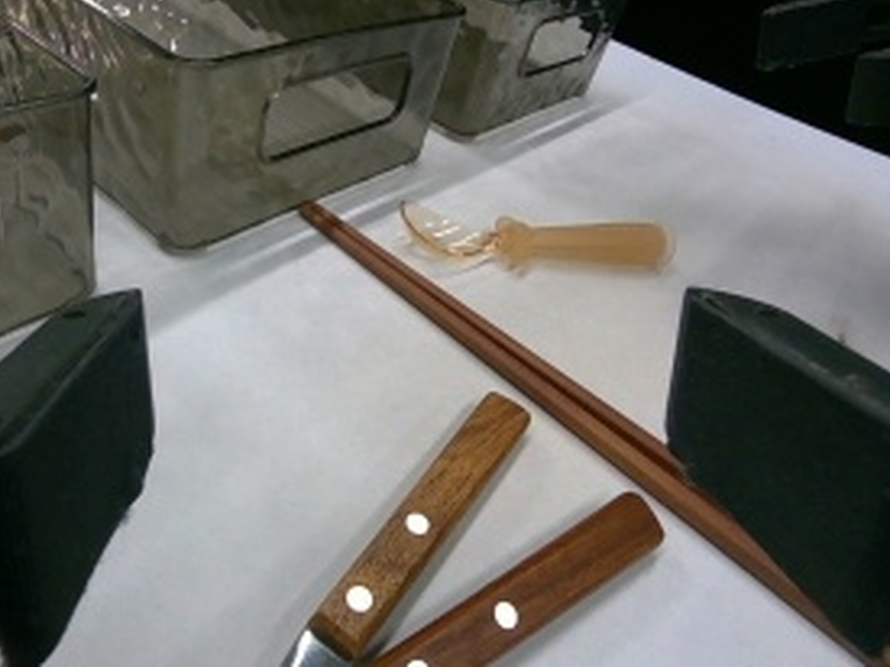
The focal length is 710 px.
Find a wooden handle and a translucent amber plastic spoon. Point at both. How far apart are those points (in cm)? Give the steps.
Wooden handle: pixel (367, 594), depth ≈ 16.2 cm
Translucent amber plastic spoon: pixel (629, 244), depth ≈ 30.5 cm
Difference across the image ≈ 14.6 cm
Depth difference = 30.5 − 16.2 = 14.3 cm
Straight-line distance = √(difference across the image² + depth difference²) = √(14.6² + 14.3²) = 20.4 cm
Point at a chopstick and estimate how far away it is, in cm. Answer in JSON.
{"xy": [626, 445], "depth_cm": 22.7}
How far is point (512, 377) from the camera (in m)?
0.243
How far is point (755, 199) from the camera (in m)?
0.397
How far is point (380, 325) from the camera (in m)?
0.253
